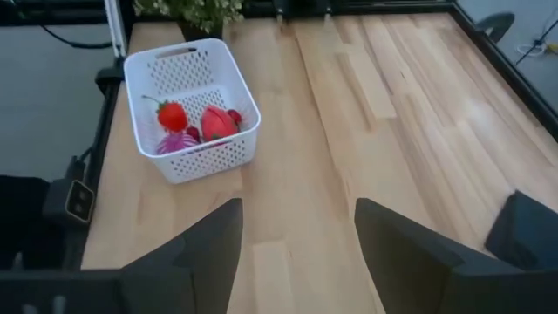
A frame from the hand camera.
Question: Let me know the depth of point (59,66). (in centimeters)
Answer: 51.7 centimeters

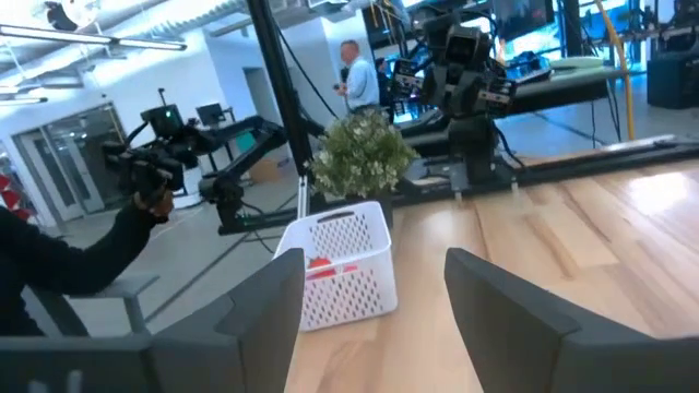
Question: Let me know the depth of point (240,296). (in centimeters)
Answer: 7.3 centimeters

